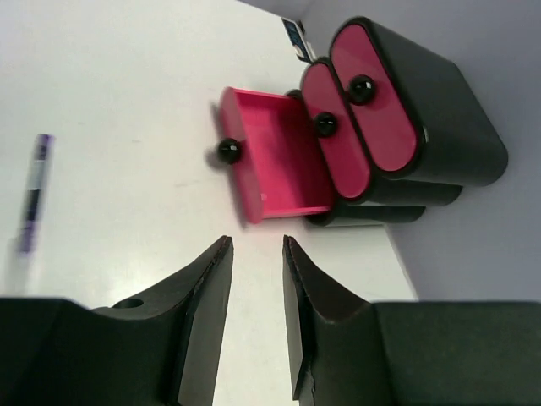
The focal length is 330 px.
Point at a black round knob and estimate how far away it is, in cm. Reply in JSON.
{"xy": [361, 90], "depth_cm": 33.1}
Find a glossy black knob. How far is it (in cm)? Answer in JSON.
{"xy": [325, 122], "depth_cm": 37.4}
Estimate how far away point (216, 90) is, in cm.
44.9
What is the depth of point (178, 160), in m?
0.365
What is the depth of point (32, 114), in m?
0.301
